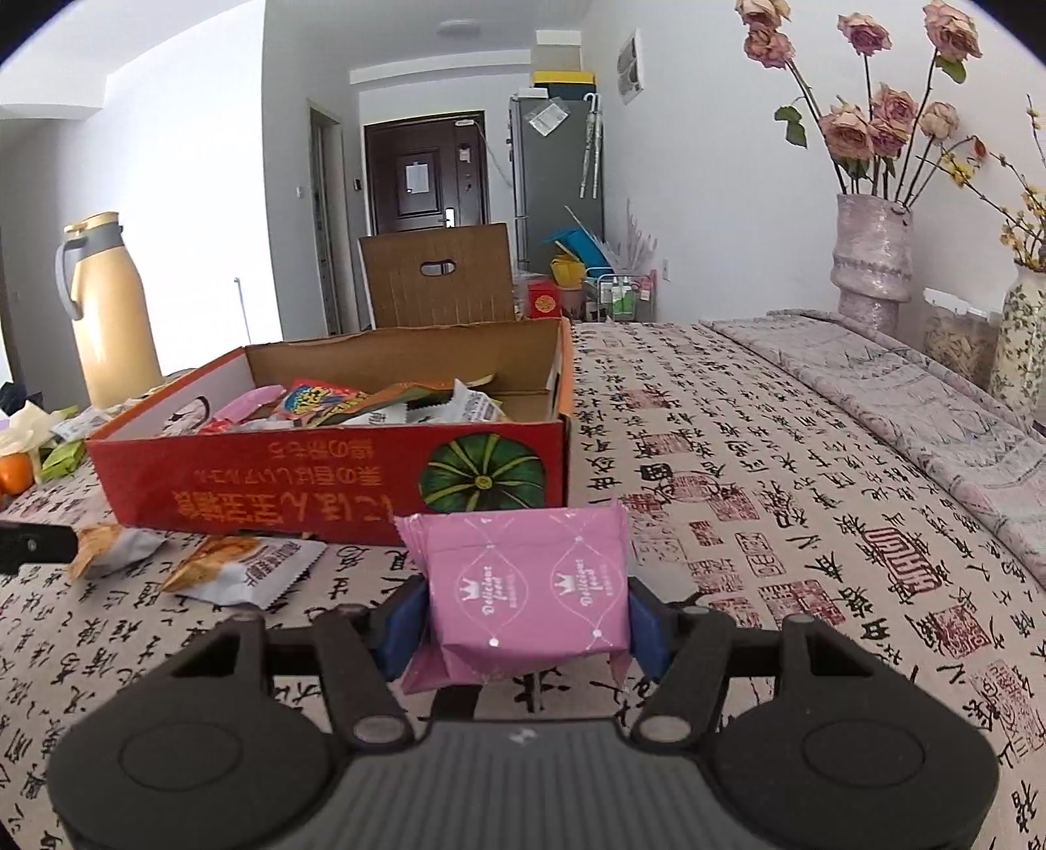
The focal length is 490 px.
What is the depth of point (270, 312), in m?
2.460
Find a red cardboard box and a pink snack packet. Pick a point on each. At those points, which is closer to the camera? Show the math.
Red cardboard box: pixel (327, 483), depth: about 22.5 cm
Pink snack packet: pixel (526, 589), depth: about 12.7 cm
Comparison: 12.7 < 22.5
Answer: pink snack packet
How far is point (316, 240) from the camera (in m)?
3.018
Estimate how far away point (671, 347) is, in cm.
57.5
